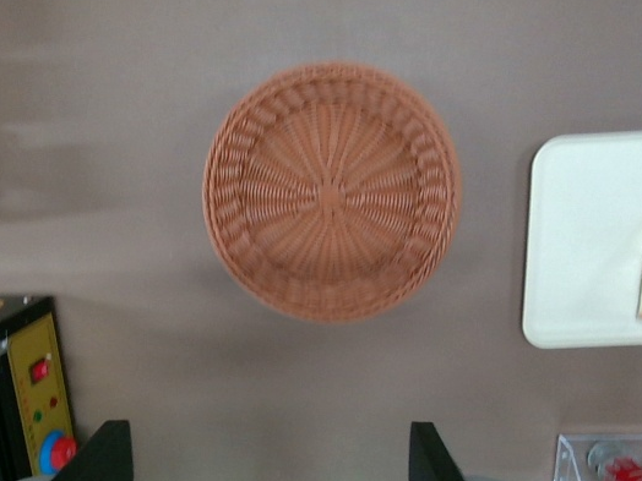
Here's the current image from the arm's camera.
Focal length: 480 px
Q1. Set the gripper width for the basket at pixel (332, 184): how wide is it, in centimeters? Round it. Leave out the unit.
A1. 29

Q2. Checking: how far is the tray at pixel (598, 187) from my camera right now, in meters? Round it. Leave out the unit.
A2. 0.57

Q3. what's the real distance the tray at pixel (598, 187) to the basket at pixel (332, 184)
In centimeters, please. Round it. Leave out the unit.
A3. 32

